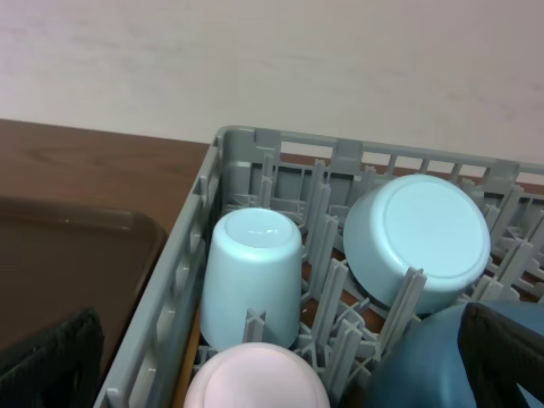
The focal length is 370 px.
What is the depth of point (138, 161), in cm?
52.9
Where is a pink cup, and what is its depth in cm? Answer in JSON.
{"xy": [258, 383], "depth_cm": 14.6}
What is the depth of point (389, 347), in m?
0.273
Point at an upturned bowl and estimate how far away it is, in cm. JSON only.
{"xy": [419, 239], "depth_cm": 27.8}
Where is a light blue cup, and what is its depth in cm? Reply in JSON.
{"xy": [249, 272], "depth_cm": 21.8}
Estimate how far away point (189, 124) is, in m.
0.597
